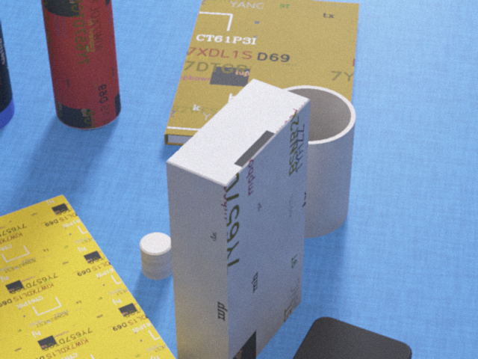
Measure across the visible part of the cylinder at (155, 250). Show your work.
Physical size ≈ 3.2 cm
Opposite edges: (154, 232), (157, 279)
Size in pixels = √((157 − 154)² + (279 − 232)²) = 47 px
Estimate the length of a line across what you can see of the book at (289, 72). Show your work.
Physical size ≈ 14.4 cm
Opposite edges: (181, 72), (353, 72)
Size in pixels = 353 − 181 = 172 px
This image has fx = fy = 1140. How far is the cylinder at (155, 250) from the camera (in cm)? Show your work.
Distance from the camera = focal length × physical size / size in pixels = 1140 × 3.2 / 47 = 77.6 cm
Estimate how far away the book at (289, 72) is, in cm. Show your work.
Distance from the camera = focal length × physical size / size in pixels = 1140 × 14.4 / 172 = 95.4 cm
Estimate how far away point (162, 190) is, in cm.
86.5
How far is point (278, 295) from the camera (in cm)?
73.3
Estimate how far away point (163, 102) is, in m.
0.95
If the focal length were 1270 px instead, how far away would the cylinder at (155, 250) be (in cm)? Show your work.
Distance from the camera = focal length × physical size / size in pixels = 1270 × 3.2 / 47 = 86.5 cm
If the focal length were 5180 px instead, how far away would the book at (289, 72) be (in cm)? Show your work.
Distance from the camera = focal length × physical size / size in pixels = 5180 × 14.4 / 172 = 433.7 cm
